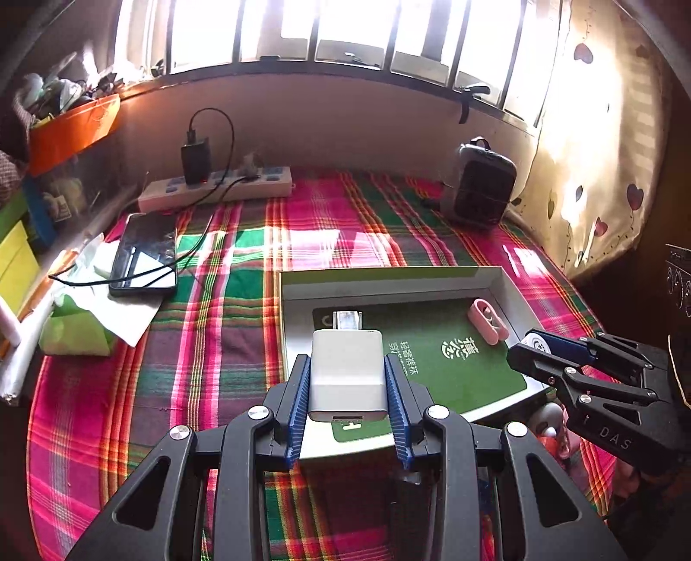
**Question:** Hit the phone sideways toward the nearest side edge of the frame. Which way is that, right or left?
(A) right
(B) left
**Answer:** B

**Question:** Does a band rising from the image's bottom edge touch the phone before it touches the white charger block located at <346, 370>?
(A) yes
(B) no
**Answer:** B

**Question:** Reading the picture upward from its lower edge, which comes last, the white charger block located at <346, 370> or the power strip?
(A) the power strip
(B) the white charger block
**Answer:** A

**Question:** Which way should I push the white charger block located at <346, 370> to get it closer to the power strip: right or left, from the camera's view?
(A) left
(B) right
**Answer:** A

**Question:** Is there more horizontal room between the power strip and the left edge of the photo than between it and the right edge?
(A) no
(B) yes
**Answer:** A

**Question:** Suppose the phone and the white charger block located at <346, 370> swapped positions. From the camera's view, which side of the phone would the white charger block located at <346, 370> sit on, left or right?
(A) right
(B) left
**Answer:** B

